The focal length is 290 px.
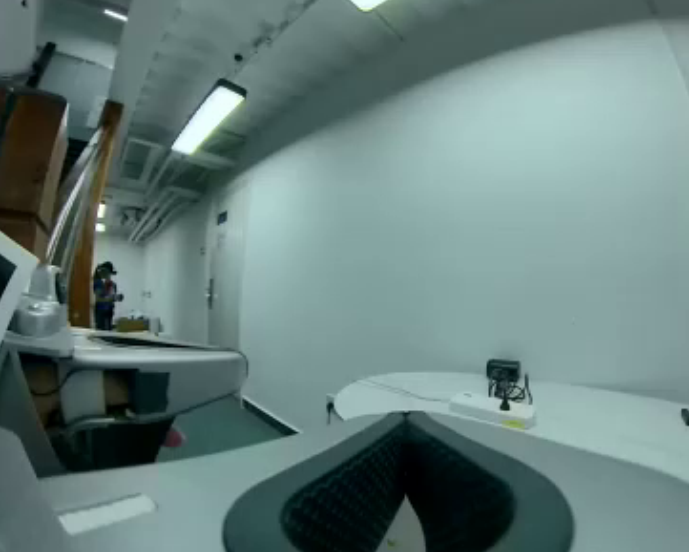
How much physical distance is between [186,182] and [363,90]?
10.483ft

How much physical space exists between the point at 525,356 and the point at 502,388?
0.18 meters

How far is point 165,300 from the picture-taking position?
5.07 metres

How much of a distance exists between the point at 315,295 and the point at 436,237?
2.798 feet

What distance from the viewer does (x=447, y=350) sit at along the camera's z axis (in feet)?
3.50

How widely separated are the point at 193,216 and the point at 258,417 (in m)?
3.05

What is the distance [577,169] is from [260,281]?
2147mm

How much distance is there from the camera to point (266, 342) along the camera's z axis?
2.16 m

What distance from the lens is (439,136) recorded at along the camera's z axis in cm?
114.9

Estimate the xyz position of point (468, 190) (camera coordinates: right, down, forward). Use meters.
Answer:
(0.480, -0.345, 1.036)

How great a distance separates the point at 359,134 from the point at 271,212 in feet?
3.24

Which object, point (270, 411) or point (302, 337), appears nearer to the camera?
point (302, 337)

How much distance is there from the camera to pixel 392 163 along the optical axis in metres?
1.35

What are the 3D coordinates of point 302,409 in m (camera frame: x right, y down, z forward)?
(-0.289, 0.849, 1.778)

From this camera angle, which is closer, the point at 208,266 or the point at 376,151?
the point at 376,151

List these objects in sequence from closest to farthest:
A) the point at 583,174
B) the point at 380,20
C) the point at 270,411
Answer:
the point at 583,174 → the point at 380,20 → the point at 270,411

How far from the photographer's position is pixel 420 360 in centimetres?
115.6

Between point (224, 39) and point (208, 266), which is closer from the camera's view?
point (224, 39)

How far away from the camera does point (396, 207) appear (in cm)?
131.2

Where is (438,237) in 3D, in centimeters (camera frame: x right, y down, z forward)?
(38.1, -15.9, 113.2)

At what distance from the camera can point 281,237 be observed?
82.08 inches

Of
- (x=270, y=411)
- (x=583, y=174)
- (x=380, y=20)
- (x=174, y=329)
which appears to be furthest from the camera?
(x=174, y=329)

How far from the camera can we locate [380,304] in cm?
134.9
